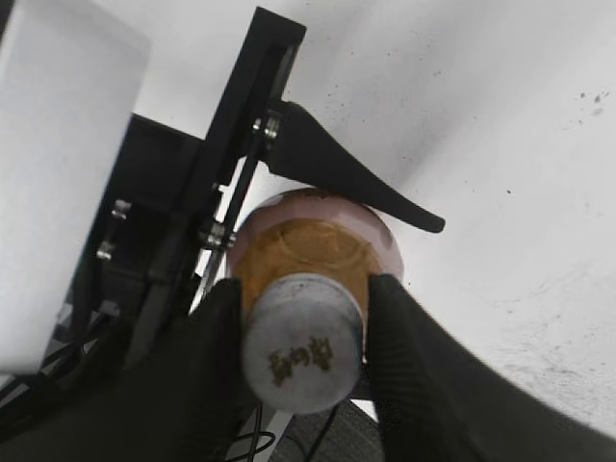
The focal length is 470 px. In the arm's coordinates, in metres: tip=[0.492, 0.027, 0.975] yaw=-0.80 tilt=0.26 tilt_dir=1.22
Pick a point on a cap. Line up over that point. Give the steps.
Cap: pixel (303, 355)
Where the gripper would land: (305, 311)
Error right in the image ~ 0.001 m
Error up in the image ~ -0.004 m
Image right, in the arm's axes = (cos(yaw), sin(yaw)) = (cos(-0.80), sin(-0.80)) = (0.697, -0.717)
Image up, in the arm's axes = (-sin(yaw), cos(yaw)) = (0.717, 0.697)
Move = error right * image right + error up * image up = 0.001 * (0.697, -0.717) + (-0.004) * (0.717, 0.697) = (-0.002, -0.004) m
New position = tip + move = (0.492, 0.027) + (-0.002, -0.004) = (0.490, 0.023) m
Distance to move = sqrt((-0.002)**2 + (-0.004)**2) = 0.004 m
Lined up before moving (within 0.02 m)? 0.004 < 0.02, so yes
